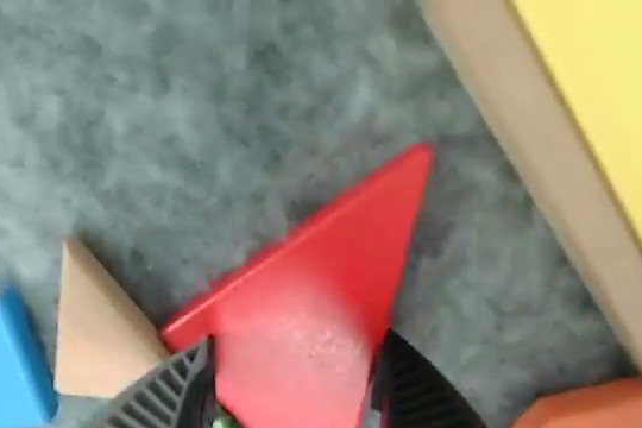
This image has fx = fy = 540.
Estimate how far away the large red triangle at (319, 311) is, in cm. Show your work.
True size ≈ 3.9 cm
Endpoints: (212, 282), (386, 330)
Size in pixels = √((386 − 212)² + (330 − 282)²) = 180 px
Depth = focal length × true size ÷ size in pixels = 540 × 3.9 ÷ 180 = 11.7 cm
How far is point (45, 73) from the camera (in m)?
0.095
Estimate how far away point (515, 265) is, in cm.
11.5
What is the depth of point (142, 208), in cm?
10.6
